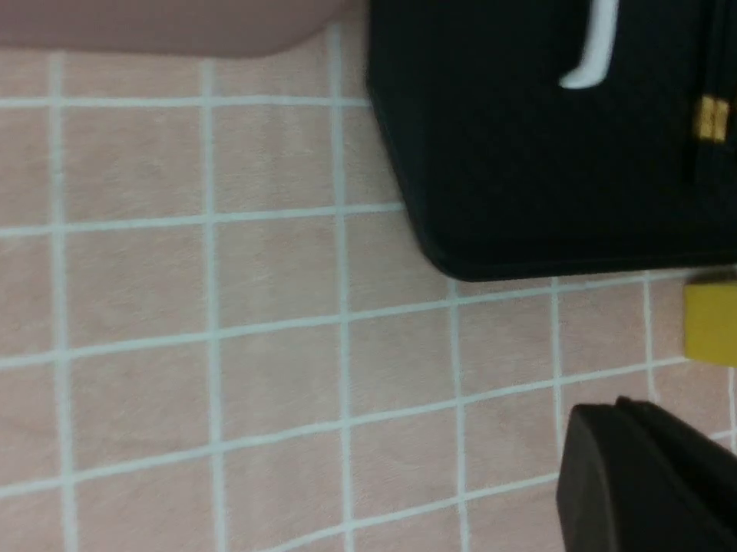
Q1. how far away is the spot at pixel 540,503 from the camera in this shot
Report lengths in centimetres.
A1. about 29.0cm

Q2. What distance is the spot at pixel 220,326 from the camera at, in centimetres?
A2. about 24.1cm

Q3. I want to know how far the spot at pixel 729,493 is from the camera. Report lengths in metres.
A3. about 0.092m

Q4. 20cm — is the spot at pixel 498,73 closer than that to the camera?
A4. no

